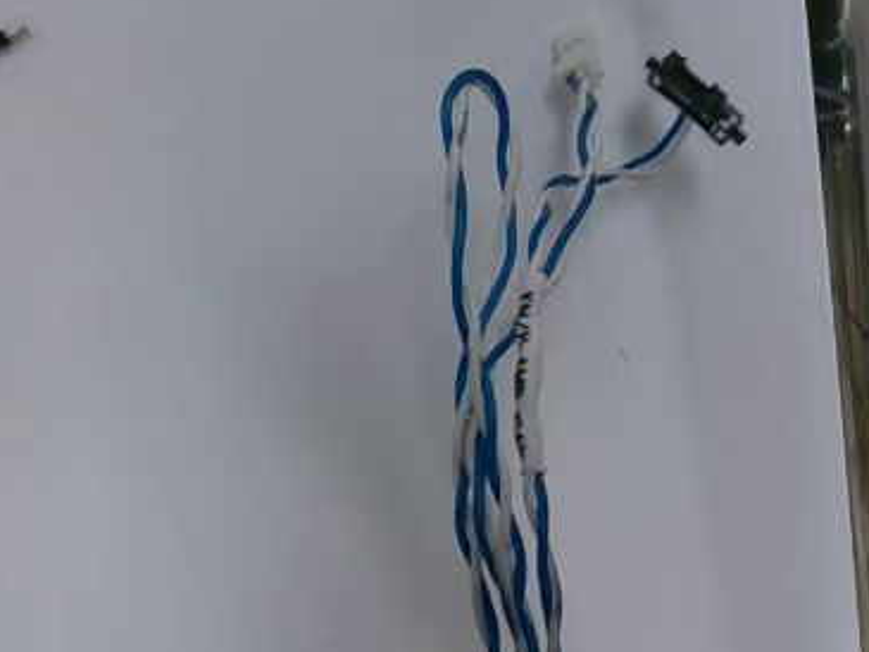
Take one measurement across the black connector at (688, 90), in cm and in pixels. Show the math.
Physical size ≈ 1.7 cm
Edge pixels: (650, 58), (743, 136)
Size in the image = √((743 − 650)² + (136 − 58)²) = 121 px
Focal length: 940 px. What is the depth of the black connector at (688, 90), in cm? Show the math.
Depth = focal length × physical size / size in the image = 940 × 1.7 / 121 = 13.2 cm
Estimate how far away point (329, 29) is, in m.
0.123
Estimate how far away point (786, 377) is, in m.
0.143
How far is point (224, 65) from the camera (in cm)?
12.4
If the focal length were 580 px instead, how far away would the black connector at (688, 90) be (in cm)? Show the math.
Depth = focal length × physical size / size in the image = 580 × 1.7 / 121 = 8.1 cm
